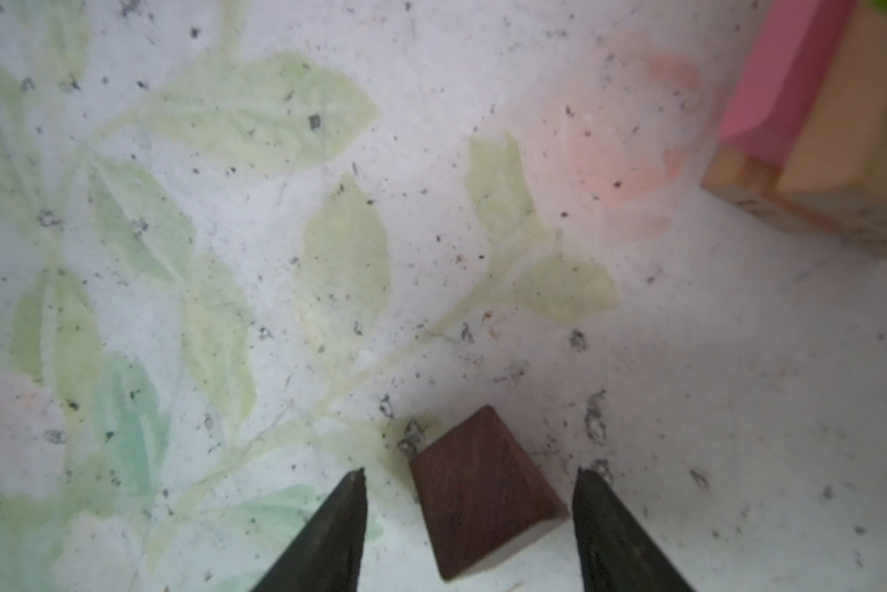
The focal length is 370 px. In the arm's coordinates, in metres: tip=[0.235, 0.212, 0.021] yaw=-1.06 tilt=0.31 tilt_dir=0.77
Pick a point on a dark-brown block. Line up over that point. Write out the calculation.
Dark-brown block: at (489, 501)
Spot straight below the gripper: (466, 492)
Gap right in the picture ≈ 0.006 m
Gap up in the picture ≈ 0.000 m
Picture right, in the arm's axes = (cos(yaw), sin(yaw)) = (cos(-1.06), sin(-1.06)) = (0.489, -0.872)
Picture up, in the arm's axes = (-sin(yaw), cos(yaw)) = (0.872, 0.489)
Move = gap right × picture right + gap up × picture up = 0.006 × (0.489, -0.872) + 0.000 × (0.872, 0.489) = (0.003, -0.005) m
Goal = tip + move = (0.235, 0.212) + (0.003, -0.005) = (0.238, 0.207) m
Length of the move = √(0.003² + (-0.005)²) = 0.006 m
Already lined up (within 0.02 m)? 0.006 < 0.02, so yes
